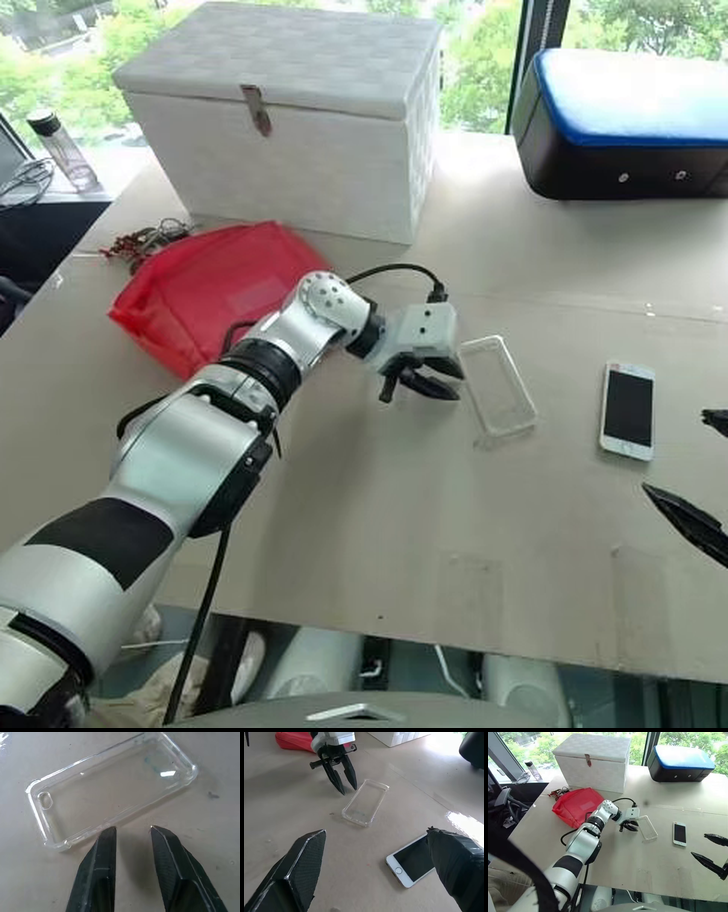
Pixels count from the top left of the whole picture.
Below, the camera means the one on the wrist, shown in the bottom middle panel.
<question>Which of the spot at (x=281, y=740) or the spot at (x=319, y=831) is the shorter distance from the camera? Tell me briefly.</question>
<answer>That's the spot at (x=319, y=831).</answer>
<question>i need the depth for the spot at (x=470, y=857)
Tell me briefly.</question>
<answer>Somewhere near 62 mm.</answer>
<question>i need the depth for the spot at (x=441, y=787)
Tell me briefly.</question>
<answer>352 mm or so.</answer>
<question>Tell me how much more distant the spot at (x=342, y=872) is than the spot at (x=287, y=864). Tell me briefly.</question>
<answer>About 160 mm.</answer>
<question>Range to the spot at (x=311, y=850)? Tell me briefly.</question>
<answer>Maybe 78 mm.</answer>
